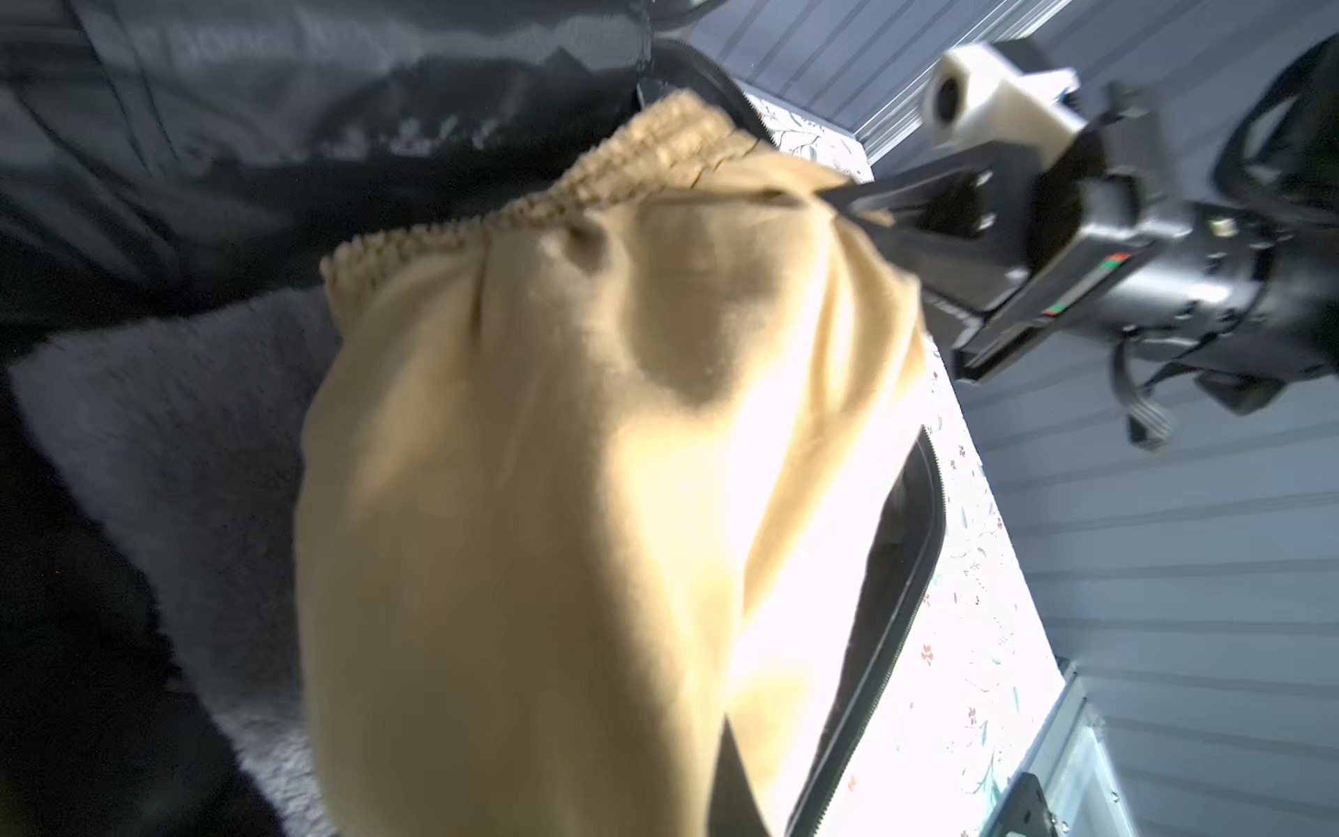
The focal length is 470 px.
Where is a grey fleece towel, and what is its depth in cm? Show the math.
Location: (164, 411)
Edges: (167, 321), (262, 792)
Size in the image = sqrt((262 - 167)**2 + (792 - 321)**2) = 480 px
Real size ~ 12.7 cm
Depth = focal length * real size / size in the image = 470 * 12.7 / 480 = 12.4 cm
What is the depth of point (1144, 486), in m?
0.532
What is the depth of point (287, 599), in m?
0.139
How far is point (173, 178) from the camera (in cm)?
16.0
